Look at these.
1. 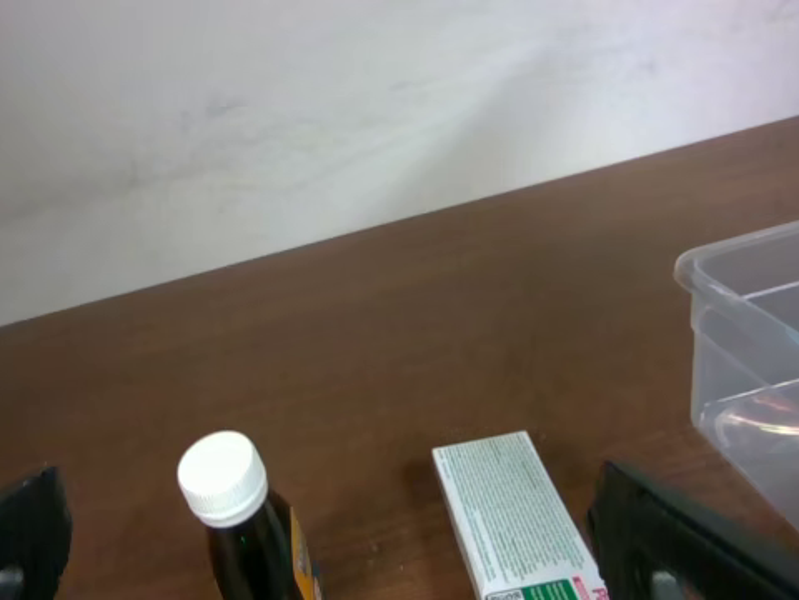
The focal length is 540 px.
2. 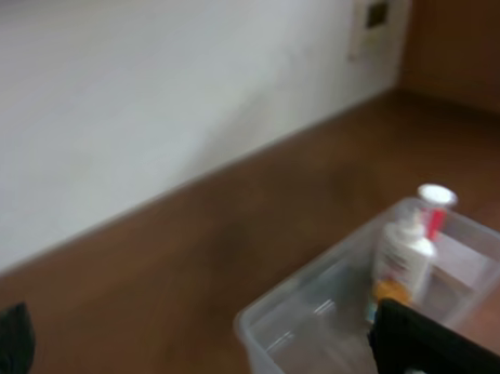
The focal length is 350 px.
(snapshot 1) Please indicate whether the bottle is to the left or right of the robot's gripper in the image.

left

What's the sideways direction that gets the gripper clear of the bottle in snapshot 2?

left

